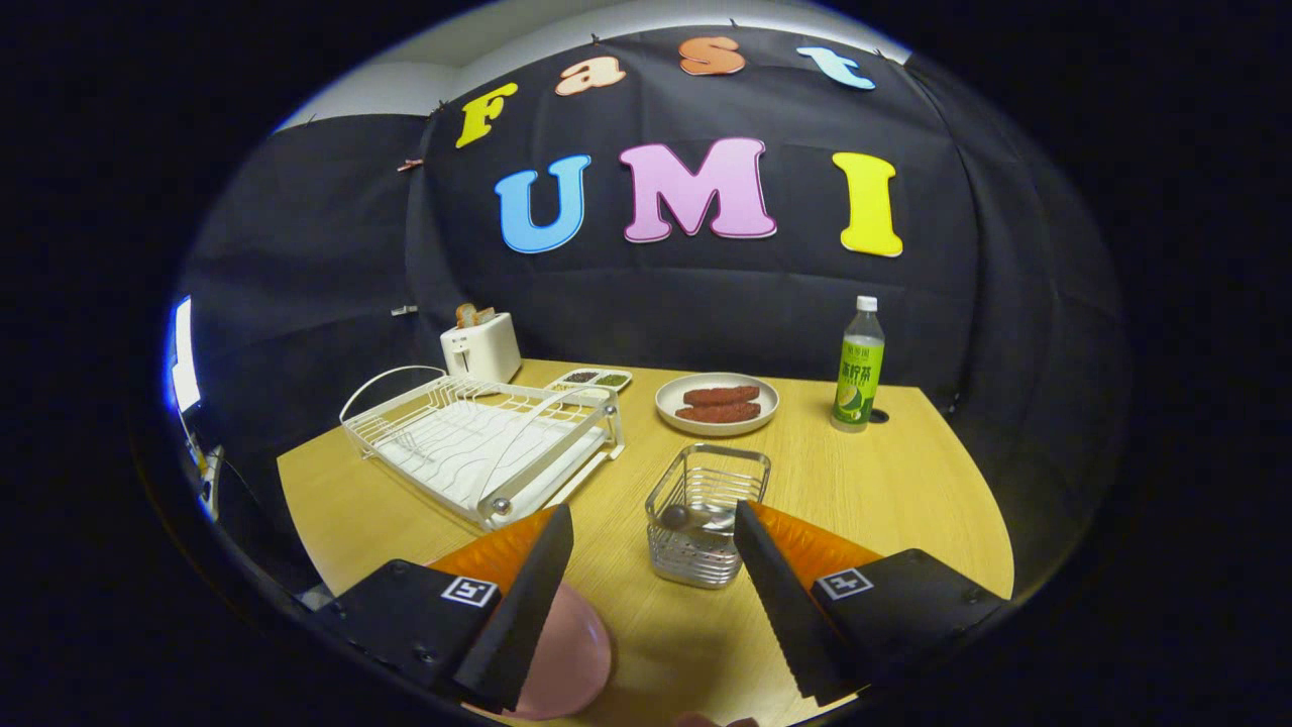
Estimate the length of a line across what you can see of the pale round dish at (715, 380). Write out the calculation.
Physical size ~ 19.7 cm
Edge pixels: (656, 404), (777, 404)
Size in pixels = 777 - 656 = 121 px
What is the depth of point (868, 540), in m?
0.227
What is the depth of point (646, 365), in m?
0.810
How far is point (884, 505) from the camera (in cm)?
26.6
